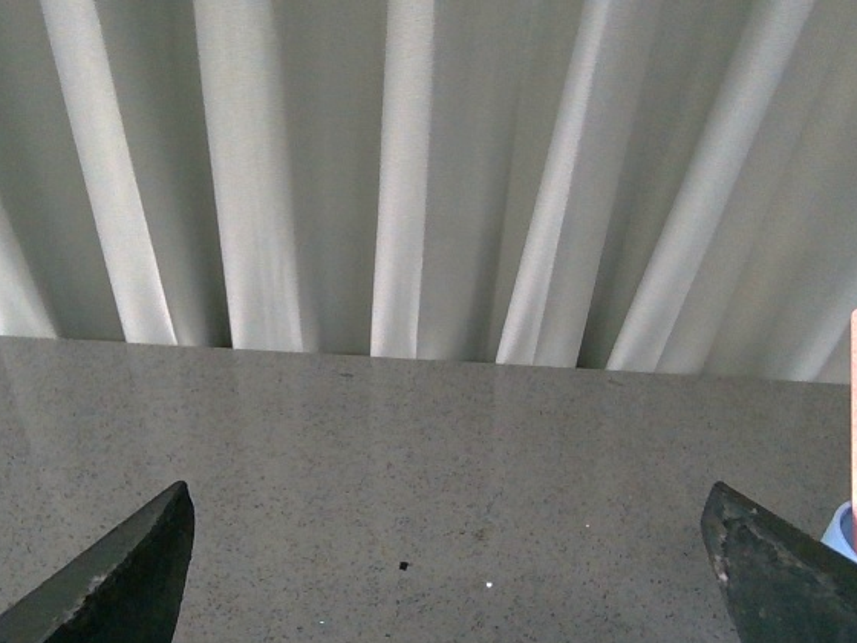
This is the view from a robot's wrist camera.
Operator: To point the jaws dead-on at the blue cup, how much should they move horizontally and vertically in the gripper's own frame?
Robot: 236 millimetres to the right / 168 millimetres down
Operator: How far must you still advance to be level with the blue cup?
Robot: ~162 millimetres
